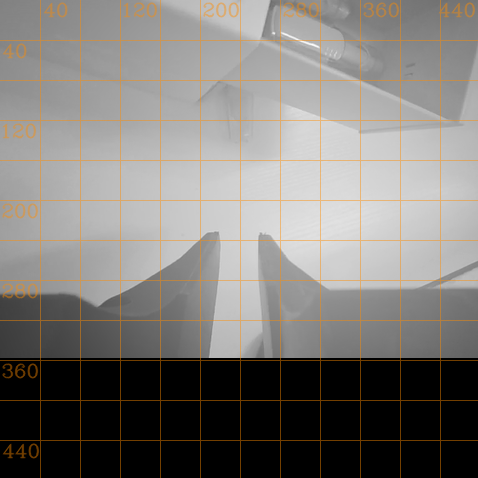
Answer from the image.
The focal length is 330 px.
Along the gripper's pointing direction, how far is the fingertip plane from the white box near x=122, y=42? 7.4 centimetres
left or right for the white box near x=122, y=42 Left
